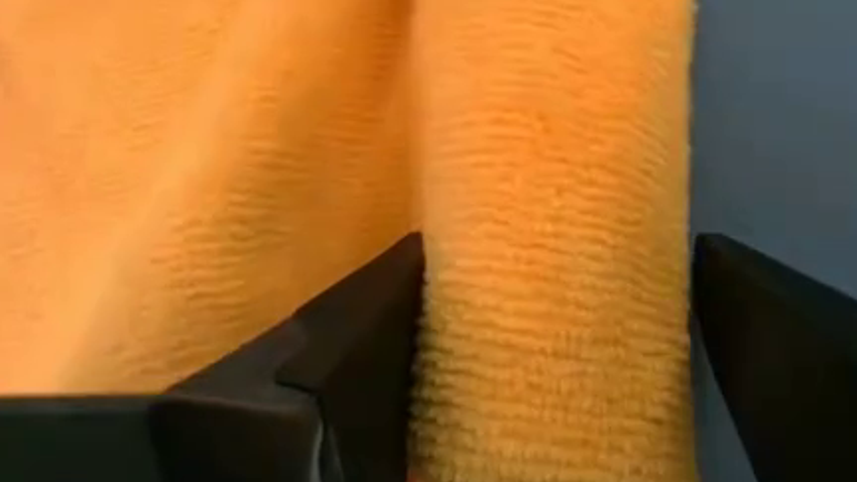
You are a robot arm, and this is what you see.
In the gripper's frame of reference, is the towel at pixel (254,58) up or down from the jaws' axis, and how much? up: 32 mm
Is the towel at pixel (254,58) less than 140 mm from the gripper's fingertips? yes
